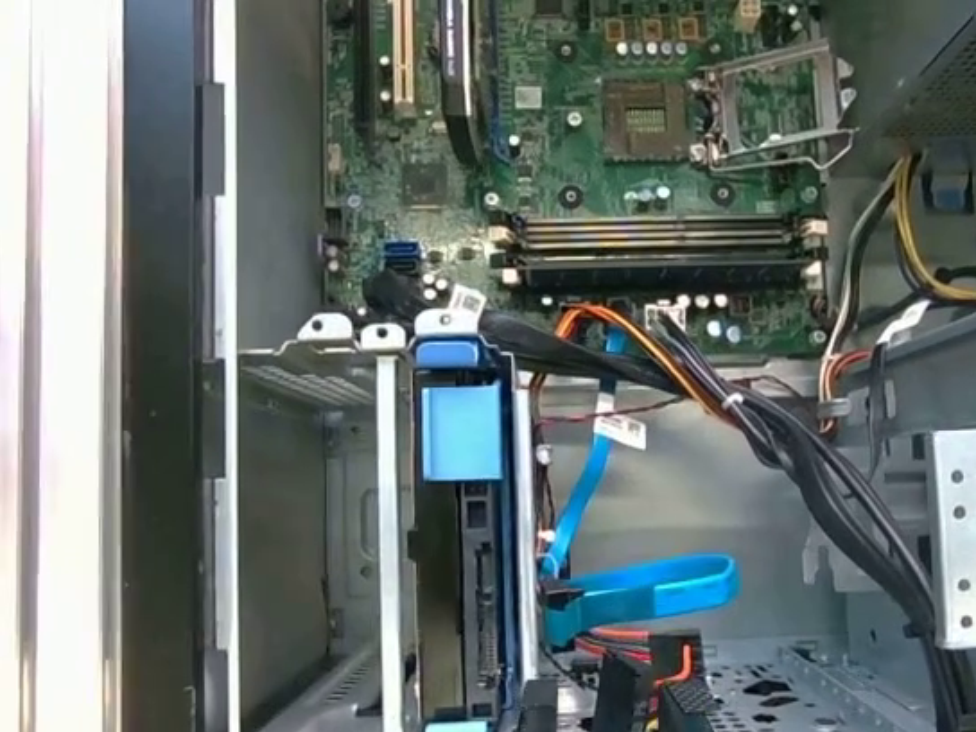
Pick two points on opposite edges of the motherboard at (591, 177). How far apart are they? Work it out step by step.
Real span ≈ 24.3 cm
Opposite edges: (325, 177), (820, 177)
Apparent span = 820 - 325 = 495 px
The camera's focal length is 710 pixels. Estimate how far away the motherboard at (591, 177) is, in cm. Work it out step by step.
Depth = focal length × real span / apparent span = 710 × 24.3 / 495 = 34.9 cm
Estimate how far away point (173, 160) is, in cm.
18.4
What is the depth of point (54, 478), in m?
0.351
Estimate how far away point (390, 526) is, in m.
0.200
